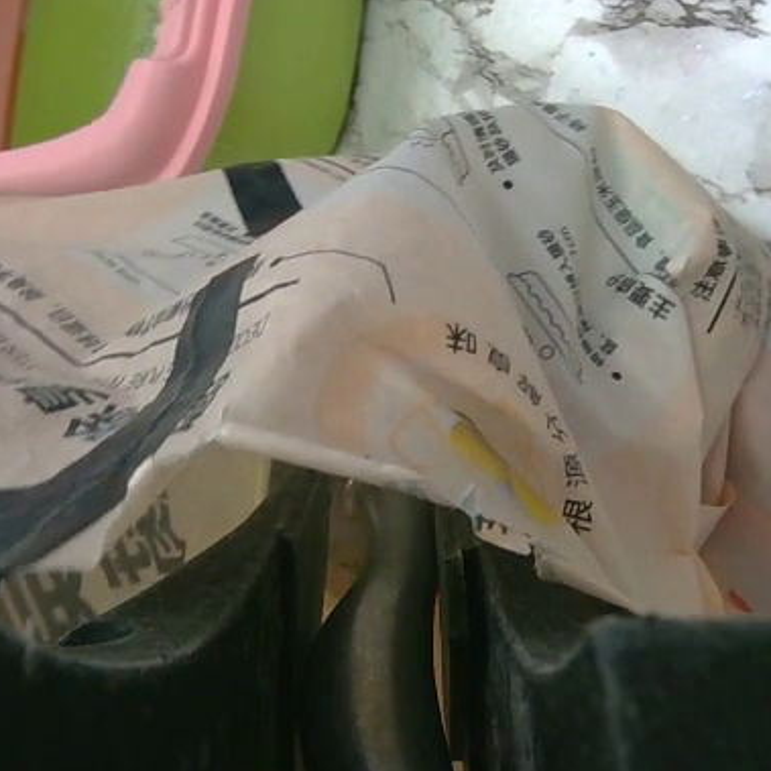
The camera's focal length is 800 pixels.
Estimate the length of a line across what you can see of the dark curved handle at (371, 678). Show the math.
Real size ~ 1.6 cm
Edge pixels: (305, 687), (432, 671)
Apparent size = sqrt((432 - 305)**2 + (687 - 671)**2) = 128 px
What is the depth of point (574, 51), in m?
0.281
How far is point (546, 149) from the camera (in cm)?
17.4
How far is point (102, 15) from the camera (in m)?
0.610
